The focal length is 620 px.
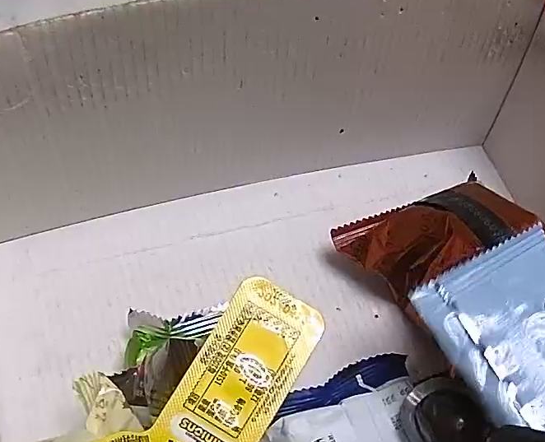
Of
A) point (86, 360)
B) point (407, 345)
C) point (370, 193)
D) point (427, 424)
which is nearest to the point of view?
point (427, 424)

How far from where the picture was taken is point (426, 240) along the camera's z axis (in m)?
0.238

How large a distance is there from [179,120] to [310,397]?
0.121 meters

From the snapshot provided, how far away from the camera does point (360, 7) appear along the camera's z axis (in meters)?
0.236

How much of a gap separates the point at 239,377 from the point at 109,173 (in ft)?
0.425

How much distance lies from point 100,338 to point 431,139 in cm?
19.4

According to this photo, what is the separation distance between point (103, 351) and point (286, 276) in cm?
8.5

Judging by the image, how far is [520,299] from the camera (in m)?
0.202

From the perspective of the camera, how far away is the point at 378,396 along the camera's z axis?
0.224m

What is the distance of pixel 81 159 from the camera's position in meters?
0.244

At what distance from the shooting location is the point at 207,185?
0.286m

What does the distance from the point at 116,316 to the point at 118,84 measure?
96 mm

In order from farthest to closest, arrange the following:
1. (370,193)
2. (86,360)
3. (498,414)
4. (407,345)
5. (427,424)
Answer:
(370,193) → (407,345) → (86,360) → (427,424) → (498,414)

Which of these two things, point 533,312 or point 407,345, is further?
point 407,345

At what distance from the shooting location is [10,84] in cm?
20.2

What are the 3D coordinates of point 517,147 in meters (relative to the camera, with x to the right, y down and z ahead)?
(0.128, -0.042, 0.304)

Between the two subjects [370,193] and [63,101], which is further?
[370,193]

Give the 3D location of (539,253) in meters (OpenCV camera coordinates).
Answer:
(0.099, 0.007, 0.212)

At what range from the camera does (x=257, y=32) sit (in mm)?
229

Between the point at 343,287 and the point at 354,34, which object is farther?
the point at 343,287

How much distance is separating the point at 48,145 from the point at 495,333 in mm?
178

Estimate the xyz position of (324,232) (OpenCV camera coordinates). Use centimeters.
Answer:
(2.4, 0.5, 28.6)

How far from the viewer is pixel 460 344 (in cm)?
19.6
